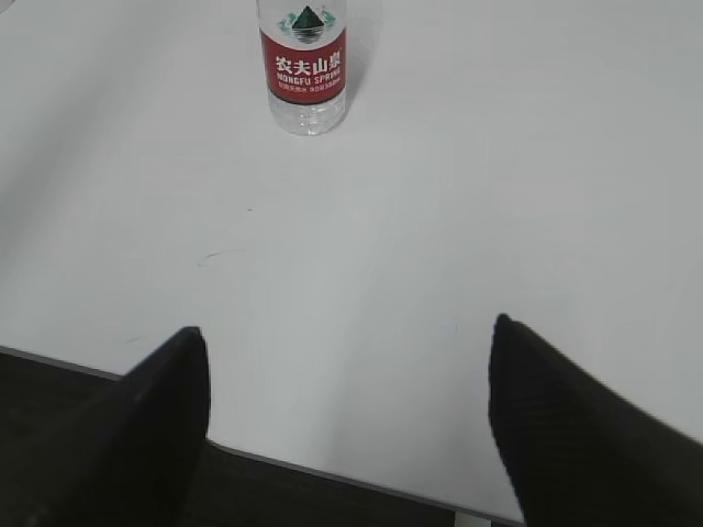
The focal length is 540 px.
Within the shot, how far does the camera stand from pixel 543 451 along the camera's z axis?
93mm

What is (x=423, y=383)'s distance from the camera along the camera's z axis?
35.8 centimetres

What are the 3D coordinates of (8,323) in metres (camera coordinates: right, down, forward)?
(-0.230, 0.053, 0.361)

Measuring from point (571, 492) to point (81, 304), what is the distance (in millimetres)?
363

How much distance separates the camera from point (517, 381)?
103 millimetres

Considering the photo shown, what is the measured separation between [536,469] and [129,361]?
1.035 ft

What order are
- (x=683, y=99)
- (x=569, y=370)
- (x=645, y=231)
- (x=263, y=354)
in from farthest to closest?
(x=683, y=99) > (x=645, y=231) > (x=263, y=354) > (x=569, y=370)

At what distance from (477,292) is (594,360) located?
3.56 inches

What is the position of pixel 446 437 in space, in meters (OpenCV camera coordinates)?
(0.059, 0.123, 0.342)

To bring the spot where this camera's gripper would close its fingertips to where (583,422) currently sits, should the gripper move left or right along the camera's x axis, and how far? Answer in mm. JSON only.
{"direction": "right", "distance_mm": 35}

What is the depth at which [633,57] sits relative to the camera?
552 millimetres

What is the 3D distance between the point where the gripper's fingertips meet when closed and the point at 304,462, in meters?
0.235

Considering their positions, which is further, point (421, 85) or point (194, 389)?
point (421, 85)

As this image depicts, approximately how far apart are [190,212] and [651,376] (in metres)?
0.351

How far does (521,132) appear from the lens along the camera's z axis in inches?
19.09

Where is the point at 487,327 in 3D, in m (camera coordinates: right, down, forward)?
(0.095, 0.060, 0.382)

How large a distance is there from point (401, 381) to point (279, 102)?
243 mm

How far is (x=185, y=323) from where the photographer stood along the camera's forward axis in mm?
370

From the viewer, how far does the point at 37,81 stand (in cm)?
47.8

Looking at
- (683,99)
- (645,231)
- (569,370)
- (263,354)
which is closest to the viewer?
(569,370)

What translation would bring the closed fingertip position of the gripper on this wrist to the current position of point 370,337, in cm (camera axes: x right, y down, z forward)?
(1.3, 4.0, 25.2)

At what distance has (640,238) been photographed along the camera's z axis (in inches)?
16.92

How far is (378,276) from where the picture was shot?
0.398 meters

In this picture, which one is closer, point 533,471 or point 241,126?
point 533,471

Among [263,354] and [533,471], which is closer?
[533,471]

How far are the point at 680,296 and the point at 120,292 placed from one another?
1.332 ft

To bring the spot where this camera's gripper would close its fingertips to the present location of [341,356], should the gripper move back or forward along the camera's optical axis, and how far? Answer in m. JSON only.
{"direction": "forward", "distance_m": 0.243}
